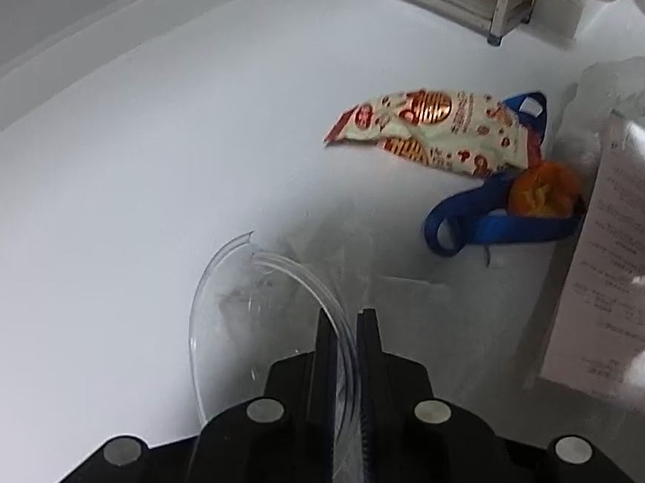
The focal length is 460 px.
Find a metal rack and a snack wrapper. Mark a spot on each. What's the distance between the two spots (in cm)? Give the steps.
Metal rack: at (491, 1), depth ~ 36.7 cm
Snack wrapper: at (465, 133), depth ~ 23.9 cm
Gap in the image plane ~ 16.0 cm
Depth gap = 36.7 - 23.9 = 12.8 cm
Straight-line distance = sqrt(gap in the image plane**2 + depth gap**2) = sqrt(16.0**2 + 12.8**2) = 20.5 cm
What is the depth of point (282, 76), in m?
0.319
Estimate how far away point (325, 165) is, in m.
0.266
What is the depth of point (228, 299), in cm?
20.4
